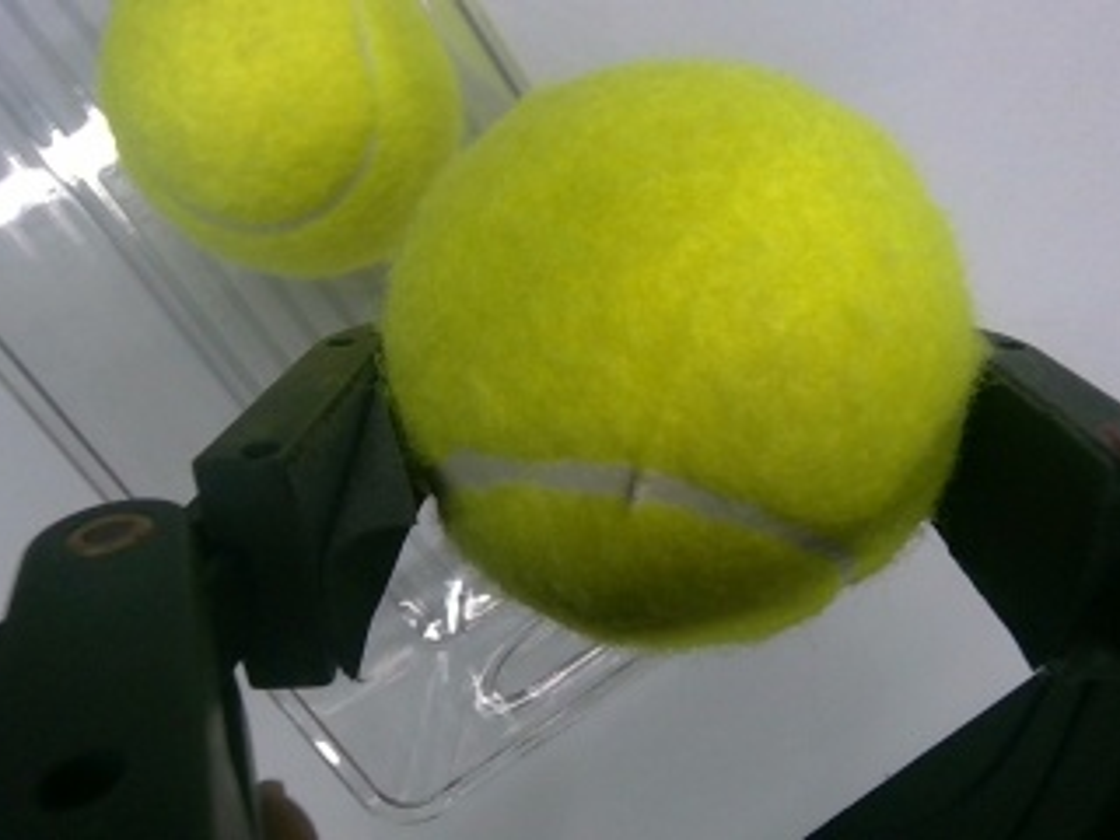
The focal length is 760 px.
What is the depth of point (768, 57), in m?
0.209
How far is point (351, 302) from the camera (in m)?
0.200
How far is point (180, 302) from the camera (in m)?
0.193
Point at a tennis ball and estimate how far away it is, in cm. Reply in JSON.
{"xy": [684, 341], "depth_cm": 5.9}
